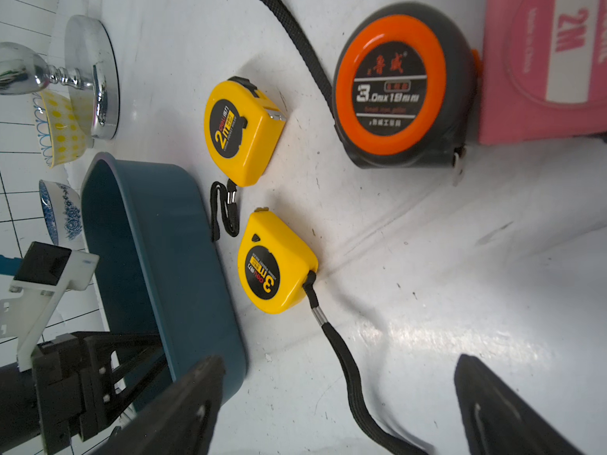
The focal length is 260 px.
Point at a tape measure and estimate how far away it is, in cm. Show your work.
Location: (405, 76)
Edges: (333, 86), (476, 83)
Size in pixels = √((476 - 333)² + (86 - 83)²) = 143 px
Actual size ≈ 5.4 cm
Distance = focal length · actual size / size in pixels = 260 · 5.4 / 143 = 9.8 cm
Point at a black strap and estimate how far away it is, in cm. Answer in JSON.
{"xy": [230, 217], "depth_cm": 22.2}
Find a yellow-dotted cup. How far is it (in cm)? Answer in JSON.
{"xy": [69, 141], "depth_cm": 40.5}
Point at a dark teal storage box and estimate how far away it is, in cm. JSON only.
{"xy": [160, 276], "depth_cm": 20.5}
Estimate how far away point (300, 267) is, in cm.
16.5
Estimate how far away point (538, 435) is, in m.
0.061
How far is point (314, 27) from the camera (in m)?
0.155
